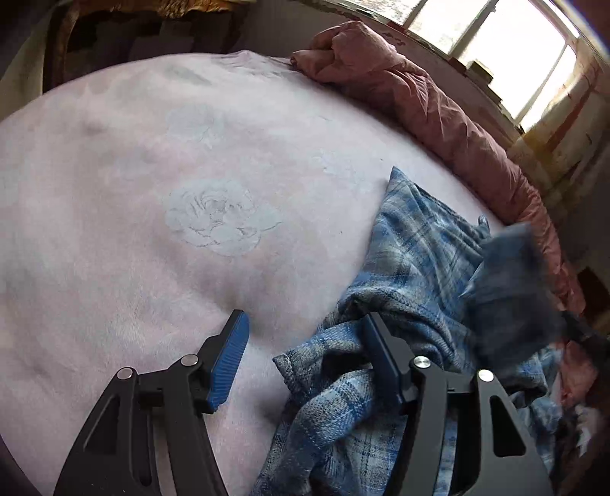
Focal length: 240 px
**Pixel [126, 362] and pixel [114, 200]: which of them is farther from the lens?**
In terms of distance to the camera, between pixel [126, 362] and pixel [114, 200] the larger belongs to pixel [114, 200].

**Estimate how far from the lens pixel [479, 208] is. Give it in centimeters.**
Pixel [479, 208] has a depth from the camera of 50.1 cm.

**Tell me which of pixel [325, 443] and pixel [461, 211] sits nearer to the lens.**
Depth-wise, of pixel [325, 443] and pixel [461, 211], the nearer is pixel [325, 443].

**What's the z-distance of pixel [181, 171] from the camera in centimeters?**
The camera is separated from pixel [181, 171] by 14.3 cm.

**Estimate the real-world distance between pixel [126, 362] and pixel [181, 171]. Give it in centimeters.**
The straight-line distance between pixel [126, 362] and pixel [181, 171] is 12.8 cm.

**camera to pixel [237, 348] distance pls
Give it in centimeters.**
In this image, the depth of pixel [237, 348] is roughly 9.3 cm.

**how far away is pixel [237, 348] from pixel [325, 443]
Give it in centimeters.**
Measured in 3D, the distance from pixel [325, 443] to pixel [237, 348] is 5.4 cm.

